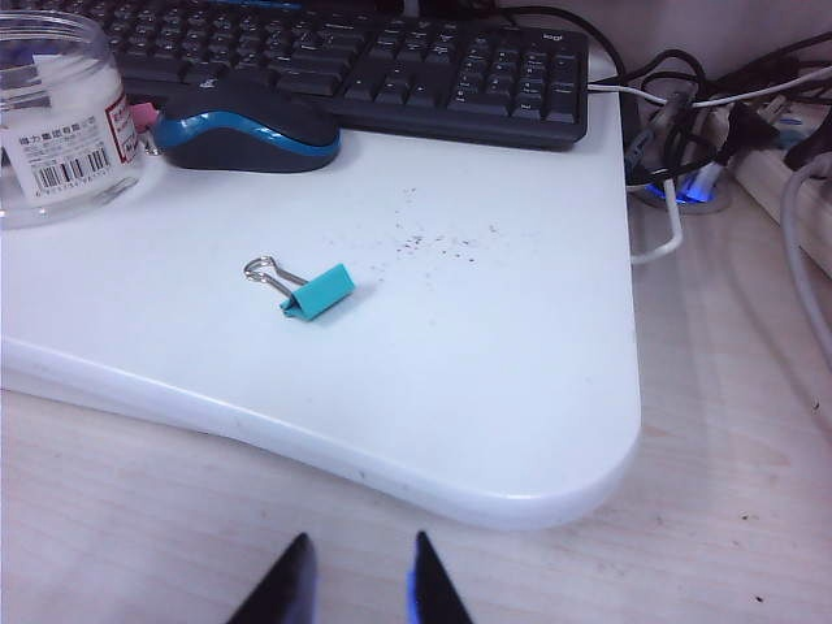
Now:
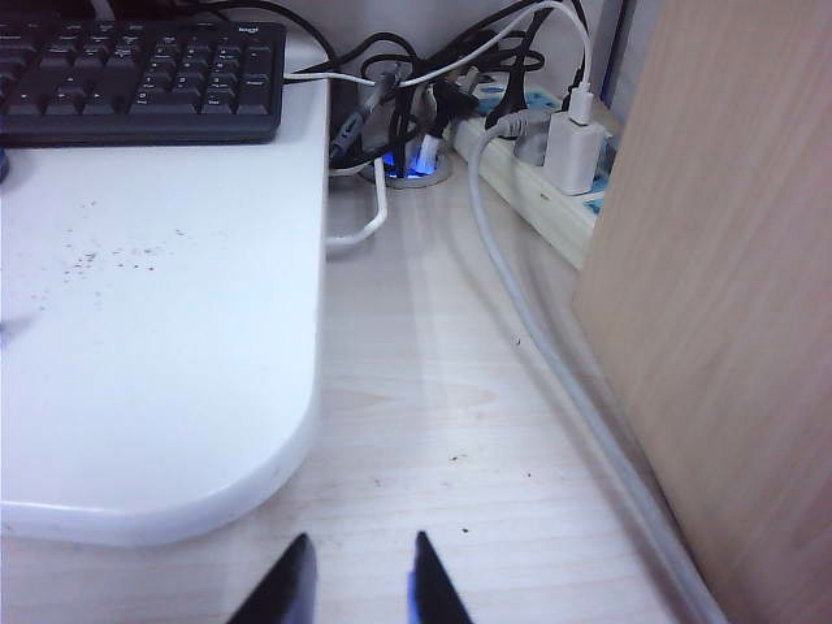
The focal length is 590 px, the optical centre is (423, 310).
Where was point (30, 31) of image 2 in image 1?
[360, 23]
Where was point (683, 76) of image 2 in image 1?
out of view
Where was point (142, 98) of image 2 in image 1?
[461, 95]
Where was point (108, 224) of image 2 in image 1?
[429, 210]
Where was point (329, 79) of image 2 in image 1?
[620, 93]
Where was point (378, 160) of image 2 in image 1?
[669, 181]
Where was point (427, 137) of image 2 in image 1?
[711, 163]
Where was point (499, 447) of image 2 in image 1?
[796, 519]
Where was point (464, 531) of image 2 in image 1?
[758, 599]
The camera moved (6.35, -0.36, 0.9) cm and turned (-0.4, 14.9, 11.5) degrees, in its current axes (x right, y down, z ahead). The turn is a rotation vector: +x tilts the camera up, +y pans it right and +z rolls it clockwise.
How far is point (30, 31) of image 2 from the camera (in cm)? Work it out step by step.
Match in image 1: (360, 23)
Lens distortion: small
With the camera's turn undone = (360, 23) rotated by (0.4, -14.9, -11.5) degrees = (134, 31)
Shift in x = 134 - 30 = 104 px
Pixels from centre = 134 - 423 = -289 px
Depth = (focal length × move right - pixels from centre × move ahead) / shift = (590 × 6.35 - (-289) × 0.9) / 104 = (3746.5 - (-260.1)) / 104 = 4006.6 / 104 = 38.5 cm
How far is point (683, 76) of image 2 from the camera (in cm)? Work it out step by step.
Match in image 1: out of view, so can't triangulate
Depth by eye ≈ 22.4 cm
